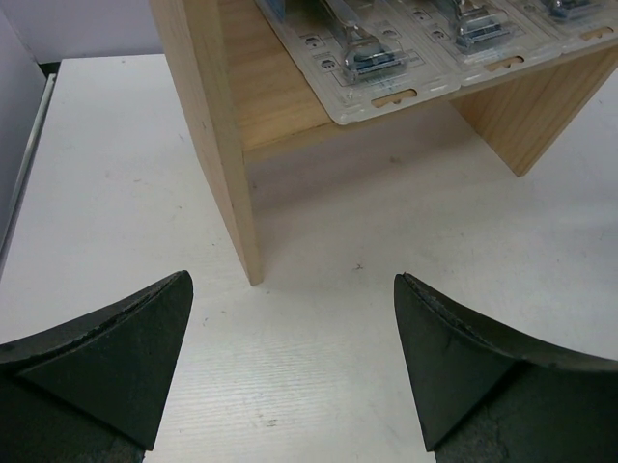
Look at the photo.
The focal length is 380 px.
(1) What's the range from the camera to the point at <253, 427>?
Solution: The camera is 351 millimetres from the point at <253, 427>.
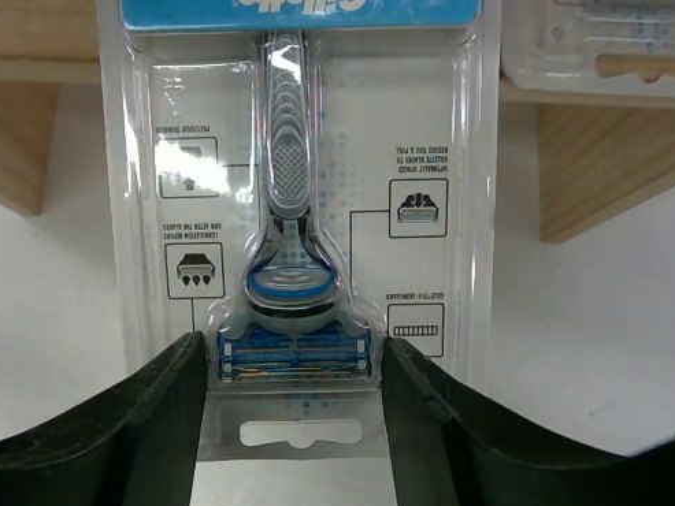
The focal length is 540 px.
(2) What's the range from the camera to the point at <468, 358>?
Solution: The camera is 159 millimetres from the point at <468, 358>.
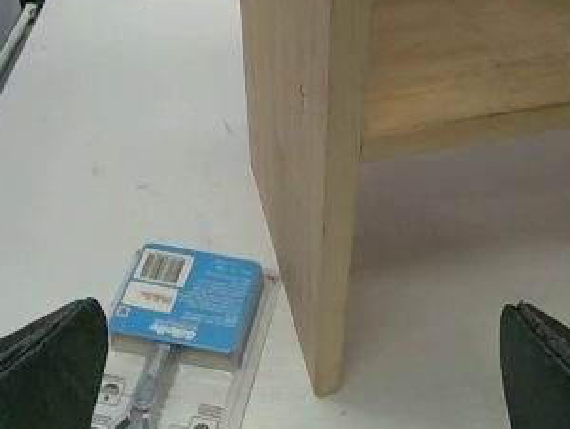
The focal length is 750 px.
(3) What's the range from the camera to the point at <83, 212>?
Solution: The camera is 543 millimetres from the point at <83, 212>.
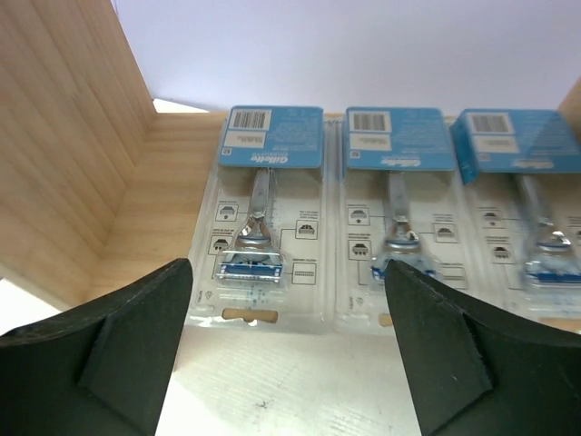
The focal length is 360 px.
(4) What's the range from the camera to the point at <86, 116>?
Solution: The camera is 238 millimetres from the point at <86, 116>.
